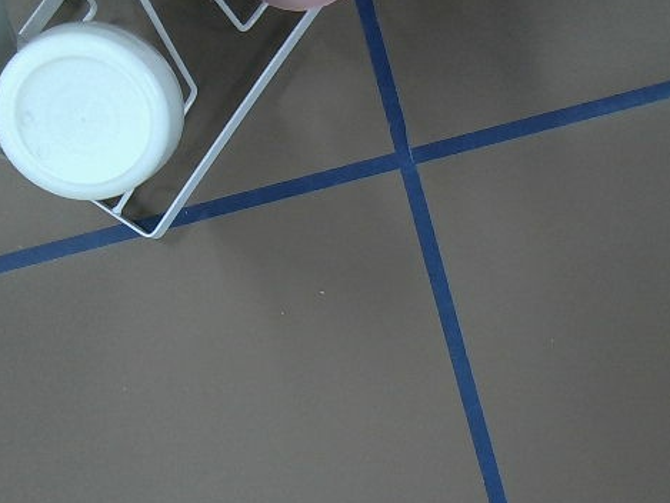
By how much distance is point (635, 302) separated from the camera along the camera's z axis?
383 mm

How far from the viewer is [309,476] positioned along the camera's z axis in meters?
0.39

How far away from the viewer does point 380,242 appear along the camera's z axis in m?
0.39

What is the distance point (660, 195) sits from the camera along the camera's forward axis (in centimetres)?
38.5

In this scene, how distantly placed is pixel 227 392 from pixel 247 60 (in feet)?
0.64

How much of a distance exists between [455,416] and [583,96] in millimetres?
203

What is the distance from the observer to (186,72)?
36.5 centimetres

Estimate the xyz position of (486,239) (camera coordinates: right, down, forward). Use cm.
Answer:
(8.9, -0.7, 38.8)

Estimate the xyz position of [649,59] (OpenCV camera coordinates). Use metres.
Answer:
(0.186, -0.114, 0.390)

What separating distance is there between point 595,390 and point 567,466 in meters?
0.05

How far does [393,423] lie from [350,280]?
0.09 m

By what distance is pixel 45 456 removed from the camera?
0.39 m

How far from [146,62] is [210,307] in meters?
0.18

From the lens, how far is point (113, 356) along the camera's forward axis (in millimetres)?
393

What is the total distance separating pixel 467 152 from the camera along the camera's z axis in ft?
1.28

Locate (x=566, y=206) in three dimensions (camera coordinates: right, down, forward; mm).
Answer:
(136, -27, 387)

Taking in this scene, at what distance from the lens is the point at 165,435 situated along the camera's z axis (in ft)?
1.28

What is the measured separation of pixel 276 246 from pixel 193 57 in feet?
0.40
